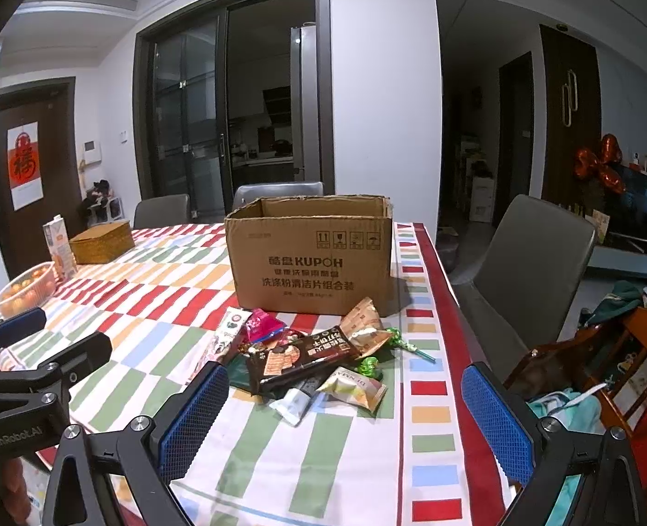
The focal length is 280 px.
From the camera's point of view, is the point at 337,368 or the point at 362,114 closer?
the point at 337,368

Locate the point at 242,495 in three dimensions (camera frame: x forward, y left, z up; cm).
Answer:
(17.3, 7.3, -19.3)

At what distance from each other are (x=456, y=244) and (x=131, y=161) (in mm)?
2656

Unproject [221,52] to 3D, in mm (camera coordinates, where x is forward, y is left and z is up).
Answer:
(1434, 716, 1422)

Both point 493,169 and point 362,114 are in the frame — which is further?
point 493,169

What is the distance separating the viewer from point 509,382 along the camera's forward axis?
36.6 cm

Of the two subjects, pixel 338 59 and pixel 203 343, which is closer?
pixel 203 343

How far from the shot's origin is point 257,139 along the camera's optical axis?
3.882 metres

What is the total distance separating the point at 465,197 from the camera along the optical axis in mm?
3421

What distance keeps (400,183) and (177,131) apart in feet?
5.347

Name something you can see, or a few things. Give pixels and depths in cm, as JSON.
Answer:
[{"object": "dark brown packet", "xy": [295, 360], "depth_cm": 29.0}, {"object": "pale packet", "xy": [353, 388], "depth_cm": 25.9}, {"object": "tan packet", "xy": [364, 330], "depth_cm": 32.0}]

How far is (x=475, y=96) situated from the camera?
3.072 metres

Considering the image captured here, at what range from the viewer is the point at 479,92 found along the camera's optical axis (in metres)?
2.973

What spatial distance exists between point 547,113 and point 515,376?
246.9 cm

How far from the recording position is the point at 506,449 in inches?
2.30

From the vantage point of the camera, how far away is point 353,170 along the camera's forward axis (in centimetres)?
152.9

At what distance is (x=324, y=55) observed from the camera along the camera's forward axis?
1274mm

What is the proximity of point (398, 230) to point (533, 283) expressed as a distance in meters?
0.407
